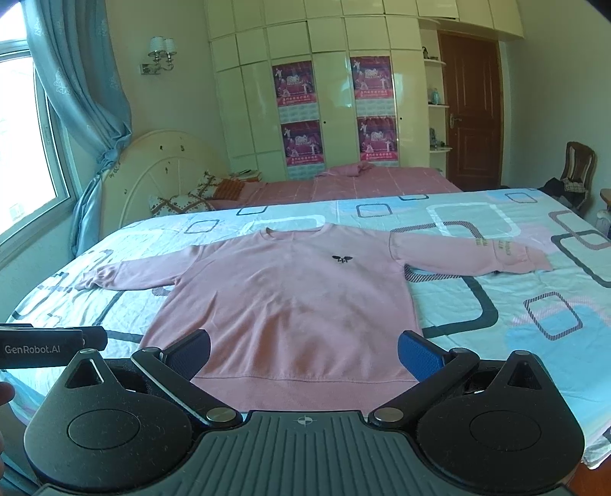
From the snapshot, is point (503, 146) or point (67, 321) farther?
point (503, 146)

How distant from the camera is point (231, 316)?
19.68 inches

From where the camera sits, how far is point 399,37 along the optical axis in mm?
1988

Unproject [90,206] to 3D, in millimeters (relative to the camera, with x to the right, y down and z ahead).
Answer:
(-1022, -272, 1059)

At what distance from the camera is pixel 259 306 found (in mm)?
509

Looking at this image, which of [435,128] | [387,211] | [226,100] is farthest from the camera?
[435,128]

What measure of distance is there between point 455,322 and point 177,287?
1.863ft

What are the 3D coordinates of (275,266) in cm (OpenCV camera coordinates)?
(-6.6, 0.5, 63.7)

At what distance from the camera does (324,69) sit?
2266mm

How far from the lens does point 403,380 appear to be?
333 millimetres

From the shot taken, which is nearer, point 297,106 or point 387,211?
point 387,211

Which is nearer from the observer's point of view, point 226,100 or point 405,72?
point 405,72

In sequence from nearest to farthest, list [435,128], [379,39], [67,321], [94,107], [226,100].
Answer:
[67,321] → [94,107] → [379,39] → [226,100] → [435,128]

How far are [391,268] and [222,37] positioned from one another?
2.921m

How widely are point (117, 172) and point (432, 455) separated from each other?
1.661m

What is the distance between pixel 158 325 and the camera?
488mm

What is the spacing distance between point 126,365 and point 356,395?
0.313m

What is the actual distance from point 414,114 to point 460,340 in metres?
2.717

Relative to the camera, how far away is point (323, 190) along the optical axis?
1.854 meters

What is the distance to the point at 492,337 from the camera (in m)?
0.368

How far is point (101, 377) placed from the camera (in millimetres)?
60

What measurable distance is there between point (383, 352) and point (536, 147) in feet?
10.933

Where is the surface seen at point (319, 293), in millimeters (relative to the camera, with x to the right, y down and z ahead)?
(27, 56, 531)
